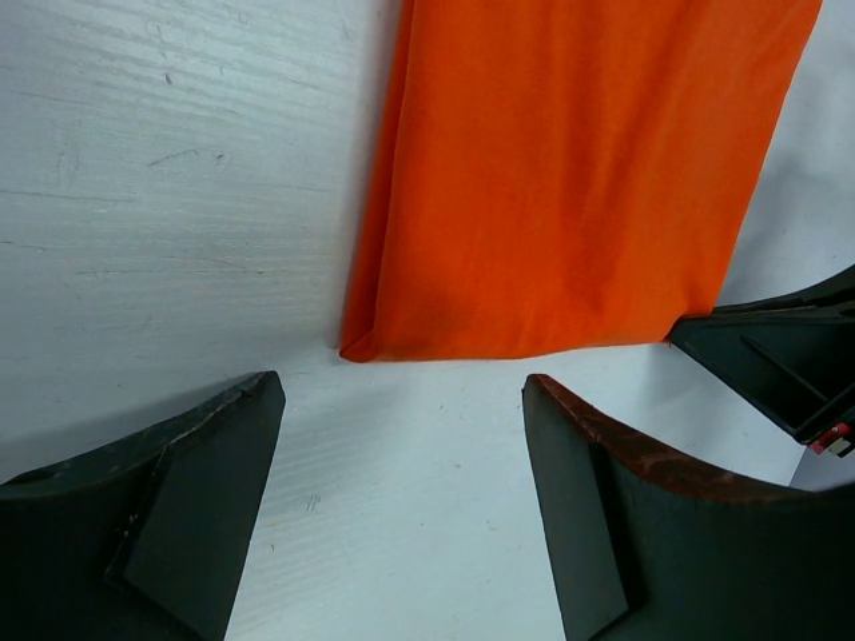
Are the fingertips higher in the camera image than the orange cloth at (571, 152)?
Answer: No.
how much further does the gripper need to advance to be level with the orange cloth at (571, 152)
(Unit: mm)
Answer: Estimated 79 millimetres.
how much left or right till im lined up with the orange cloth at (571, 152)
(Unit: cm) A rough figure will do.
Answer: 6 centimetres to the right to line up with the orange cloth at (571, 152).
